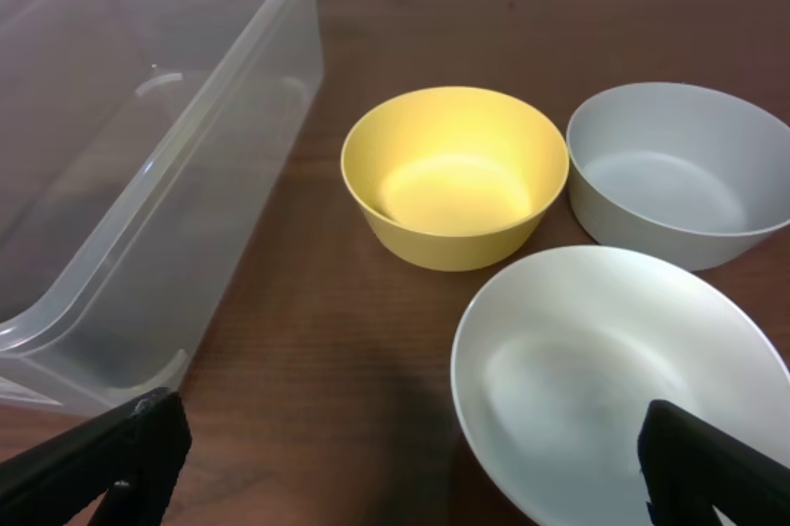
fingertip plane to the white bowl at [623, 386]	10.1 cm
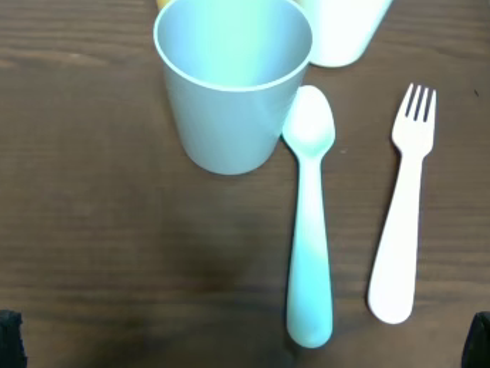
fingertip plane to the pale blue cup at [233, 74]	20.5 cm
